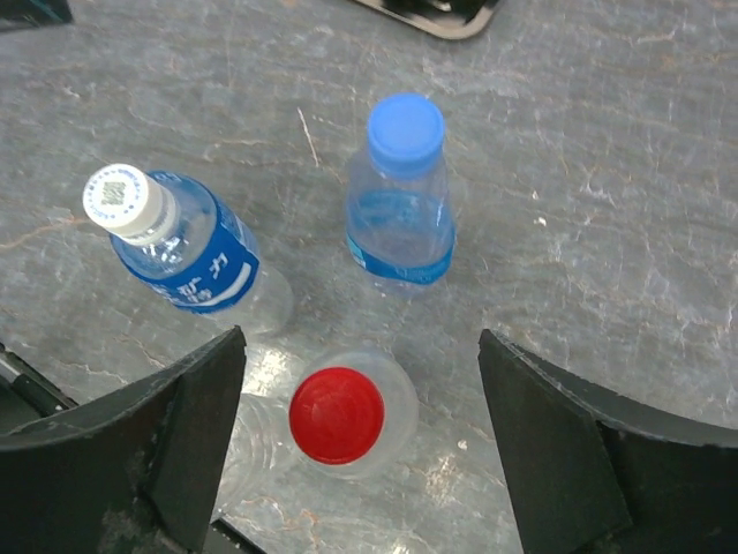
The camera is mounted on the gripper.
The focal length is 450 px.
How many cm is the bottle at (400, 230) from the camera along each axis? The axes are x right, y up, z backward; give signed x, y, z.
(1.8, 2.5, -24.1)
